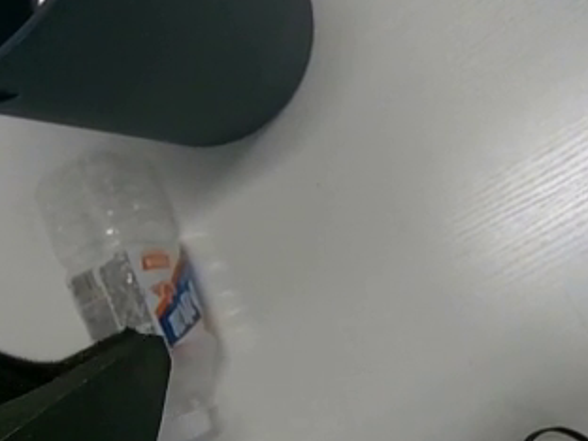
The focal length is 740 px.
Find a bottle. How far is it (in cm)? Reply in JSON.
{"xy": [106, 206], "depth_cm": 53.3}
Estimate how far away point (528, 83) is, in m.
0.462
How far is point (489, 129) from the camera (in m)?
0.467
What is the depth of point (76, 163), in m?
0.541
